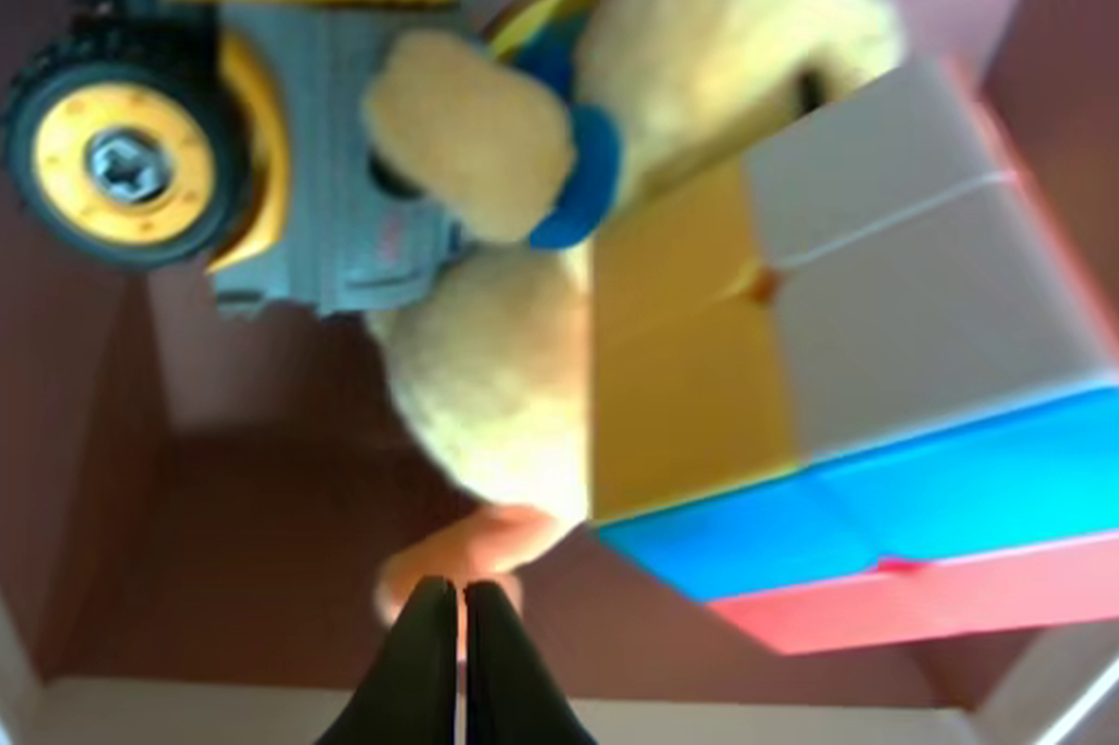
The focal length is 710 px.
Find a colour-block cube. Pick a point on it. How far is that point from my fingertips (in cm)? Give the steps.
Where the fingertips would meet: pixel (455, 605), depth ≈ 9.5 cm
Colour-block cube: pixel (874, 472), depth ≈ 6.5 cm
Forward = object depth − fingertip depth = 6.5 − 9.5 = -3.0 cm
Right of the fingertips ≈ 3.9 cm
Down from the fingertips ≈ -2.3 cm
Total distance = √(forward² + right² + down²) = √((-3.0)² + 3.9² + (-2.3)²) = 5.4 cm
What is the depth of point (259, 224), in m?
0.111
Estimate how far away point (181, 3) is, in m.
0.095
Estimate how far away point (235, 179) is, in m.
0.103
